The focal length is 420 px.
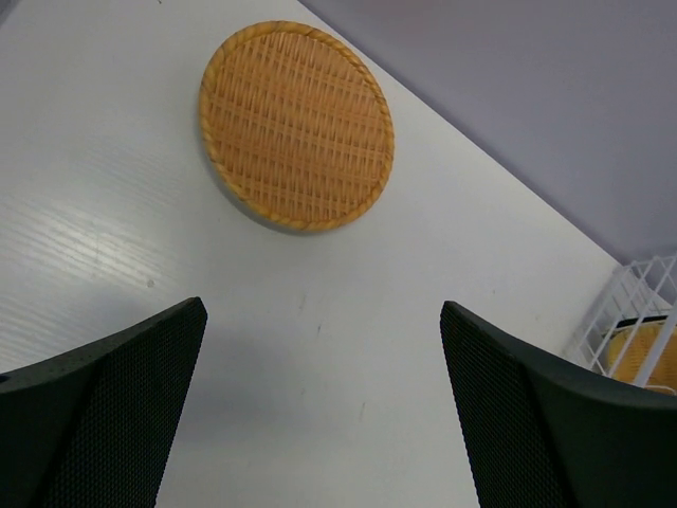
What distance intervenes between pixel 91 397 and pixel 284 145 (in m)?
0.292

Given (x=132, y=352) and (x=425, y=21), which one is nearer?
(x=132, y=352)

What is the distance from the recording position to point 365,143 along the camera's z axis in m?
0.382

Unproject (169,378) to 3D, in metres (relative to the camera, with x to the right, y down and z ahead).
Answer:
(-0.048, 0.035, 0.119)

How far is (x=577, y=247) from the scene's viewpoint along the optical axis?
1.822ft

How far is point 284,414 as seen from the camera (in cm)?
34.3

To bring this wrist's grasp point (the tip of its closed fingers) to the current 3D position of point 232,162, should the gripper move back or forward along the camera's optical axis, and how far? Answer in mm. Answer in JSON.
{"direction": "forward", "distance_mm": 168}

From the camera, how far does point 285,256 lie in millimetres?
351

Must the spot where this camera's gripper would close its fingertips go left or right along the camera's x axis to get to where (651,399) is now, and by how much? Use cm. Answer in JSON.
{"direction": "right", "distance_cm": 5.5}

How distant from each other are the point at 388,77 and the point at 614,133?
0.229 m

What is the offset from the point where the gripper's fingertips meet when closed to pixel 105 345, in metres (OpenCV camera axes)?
(-0.050, 0.004, -0.051)

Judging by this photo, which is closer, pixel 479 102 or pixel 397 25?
pixel 397 25

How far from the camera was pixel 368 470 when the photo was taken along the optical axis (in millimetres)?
379

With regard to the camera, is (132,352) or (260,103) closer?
(132,352)

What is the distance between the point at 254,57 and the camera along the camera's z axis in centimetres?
33.4

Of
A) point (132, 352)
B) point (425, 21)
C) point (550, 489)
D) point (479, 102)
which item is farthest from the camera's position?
point (479, 102)

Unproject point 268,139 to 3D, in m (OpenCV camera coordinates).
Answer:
(-0.057, -0.097, 0.340)

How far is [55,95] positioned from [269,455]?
0.309m

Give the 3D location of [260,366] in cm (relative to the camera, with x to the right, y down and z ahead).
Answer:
(-6.2, 8.9, 33.6)

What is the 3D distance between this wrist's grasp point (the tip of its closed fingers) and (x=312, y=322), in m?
0.215

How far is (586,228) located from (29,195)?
2.051 feet

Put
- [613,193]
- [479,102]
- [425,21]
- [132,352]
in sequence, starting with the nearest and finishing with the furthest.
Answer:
1. [132,352]
2. [425,21]
3. [479,102]
4. [613,193]

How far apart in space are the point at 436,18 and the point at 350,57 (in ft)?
0.262

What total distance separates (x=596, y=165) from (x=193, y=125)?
42.0 cm

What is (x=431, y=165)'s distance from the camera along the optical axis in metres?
0.436

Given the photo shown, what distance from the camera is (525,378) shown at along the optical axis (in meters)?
0.081

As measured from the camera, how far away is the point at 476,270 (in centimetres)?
45.9
